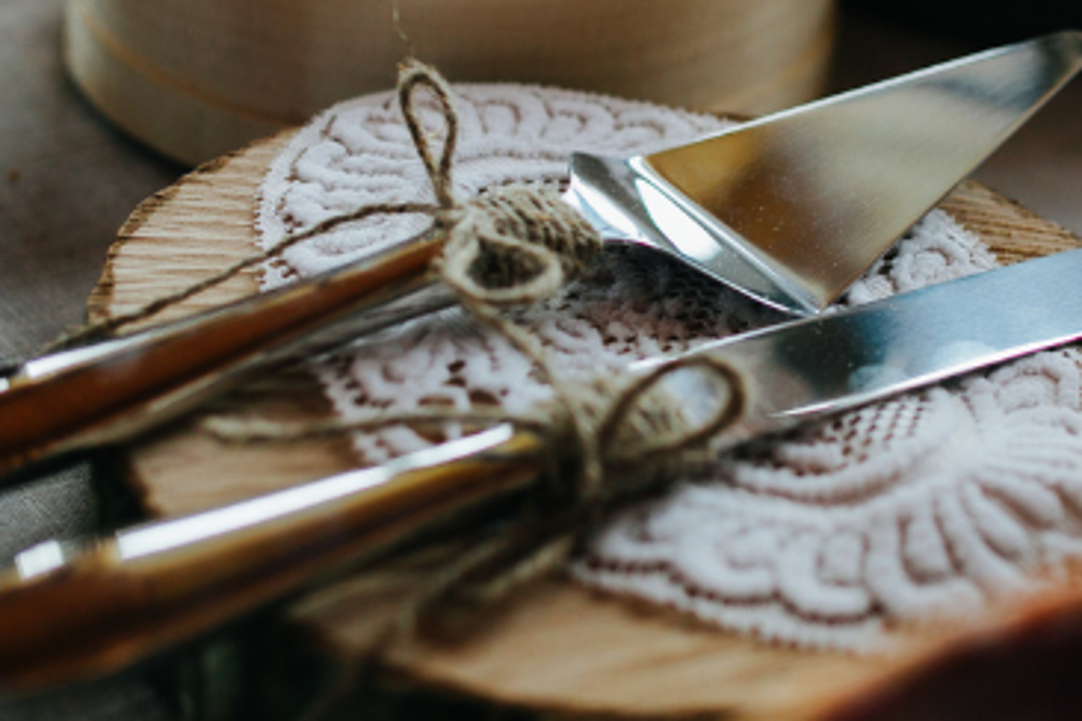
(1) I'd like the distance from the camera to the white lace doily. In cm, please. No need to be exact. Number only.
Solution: 35
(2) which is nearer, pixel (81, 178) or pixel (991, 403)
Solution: pixel (991, 403)
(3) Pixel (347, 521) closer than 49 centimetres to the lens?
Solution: yep
